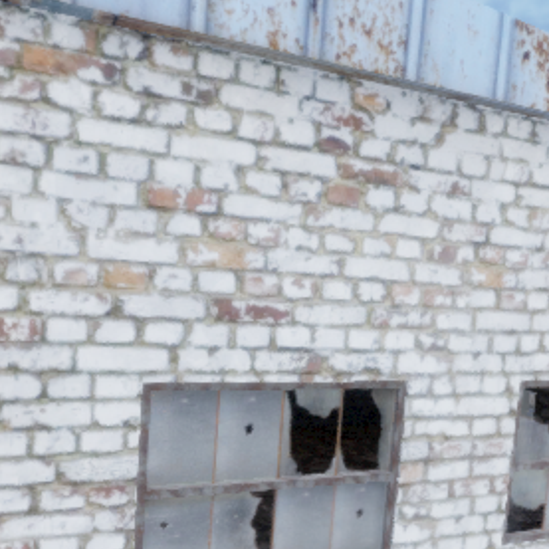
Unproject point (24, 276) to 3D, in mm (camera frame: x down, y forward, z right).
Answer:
(40, 5607, -2098)

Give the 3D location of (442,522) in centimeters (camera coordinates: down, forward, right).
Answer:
(296, 720, 202)

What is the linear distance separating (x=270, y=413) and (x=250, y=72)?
38.0ft

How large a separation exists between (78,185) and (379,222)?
2.97 meters

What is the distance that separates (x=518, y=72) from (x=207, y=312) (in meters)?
4.19

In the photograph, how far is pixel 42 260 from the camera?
5651mm

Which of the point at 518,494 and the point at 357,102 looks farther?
the point at 518,494

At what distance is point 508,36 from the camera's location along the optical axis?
677 centimetres

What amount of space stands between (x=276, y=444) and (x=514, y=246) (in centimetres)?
925

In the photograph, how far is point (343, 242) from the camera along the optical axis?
6.58 meters

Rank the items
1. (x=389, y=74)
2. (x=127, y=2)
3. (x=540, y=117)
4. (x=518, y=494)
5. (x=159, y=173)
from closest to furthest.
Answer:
1. (x=127, y=2)
2. (x=159, y=173)
3. (x=389, y=74)
4. (x=540, y=117)
5. (x=518, y=494)

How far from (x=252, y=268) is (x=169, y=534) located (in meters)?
5.65

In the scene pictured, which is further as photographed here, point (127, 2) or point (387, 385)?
point (387, 385)

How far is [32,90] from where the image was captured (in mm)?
5579

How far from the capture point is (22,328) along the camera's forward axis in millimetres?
5617

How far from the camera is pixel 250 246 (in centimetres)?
626

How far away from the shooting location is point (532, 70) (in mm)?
6895

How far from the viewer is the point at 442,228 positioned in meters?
6.97

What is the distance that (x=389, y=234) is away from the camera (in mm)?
6755

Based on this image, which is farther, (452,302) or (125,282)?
(452,302)

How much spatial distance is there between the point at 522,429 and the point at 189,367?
11.9 m

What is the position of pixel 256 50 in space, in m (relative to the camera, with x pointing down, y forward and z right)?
(-2.01, 6.01, -0.13)

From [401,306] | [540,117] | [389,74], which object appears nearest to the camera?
[389,74]
